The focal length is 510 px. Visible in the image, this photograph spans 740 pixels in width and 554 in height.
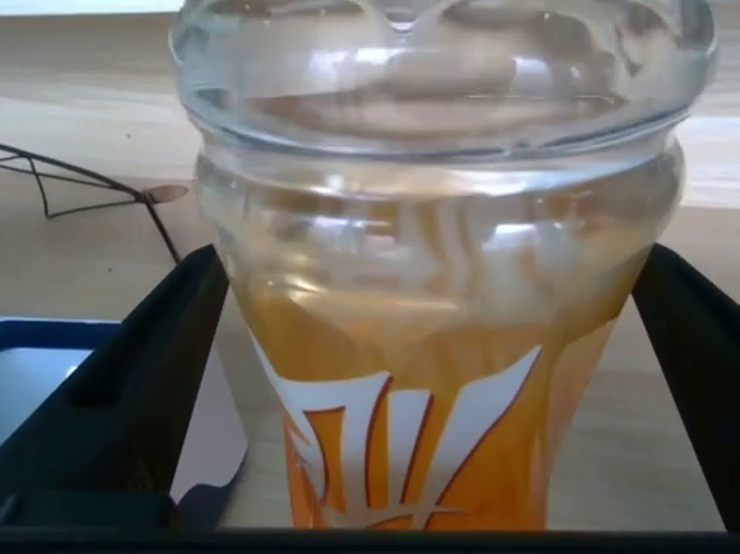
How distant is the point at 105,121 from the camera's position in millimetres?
508

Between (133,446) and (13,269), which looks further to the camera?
(13,269)

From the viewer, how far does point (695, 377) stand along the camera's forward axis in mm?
91

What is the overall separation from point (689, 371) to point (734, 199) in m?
0.366

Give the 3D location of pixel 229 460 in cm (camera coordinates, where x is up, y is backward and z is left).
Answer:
(-7.0, -19.4, 5.3)

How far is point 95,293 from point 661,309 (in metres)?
0.356

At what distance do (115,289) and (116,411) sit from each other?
31.7 centimetres

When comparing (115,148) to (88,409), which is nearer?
(88,409)

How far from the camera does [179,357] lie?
0.303 ft

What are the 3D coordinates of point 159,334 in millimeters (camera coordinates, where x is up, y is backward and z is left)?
(-10, -90, 36)

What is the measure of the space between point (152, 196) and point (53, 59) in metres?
0.158

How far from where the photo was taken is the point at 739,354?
8.2cm

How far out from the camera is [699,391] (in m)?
0.090

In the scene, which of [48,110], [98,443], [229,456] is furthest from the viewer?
[48,110]

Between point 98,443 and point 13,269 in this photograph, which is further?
point 13,269

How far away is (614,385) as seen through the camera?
245mm

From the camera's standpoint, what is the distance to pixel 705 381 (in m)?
0.088

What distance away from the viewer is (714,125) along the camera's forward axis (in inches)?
13.82

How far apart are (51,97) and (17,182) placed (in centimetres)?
9.5

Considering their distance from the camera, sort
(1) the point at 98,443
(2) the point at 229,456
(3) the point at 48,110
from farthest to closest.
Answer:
(3) the point at 48,110 → (2) the point at 229,456 → (1) the point at 98,443

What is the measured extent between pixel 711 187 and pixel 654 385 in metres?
0.218

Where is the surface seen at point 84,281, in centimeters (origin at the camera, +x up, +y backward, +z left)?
(-0.3, -37.0, 20.4)

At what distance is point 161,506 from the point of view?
6.2 cm
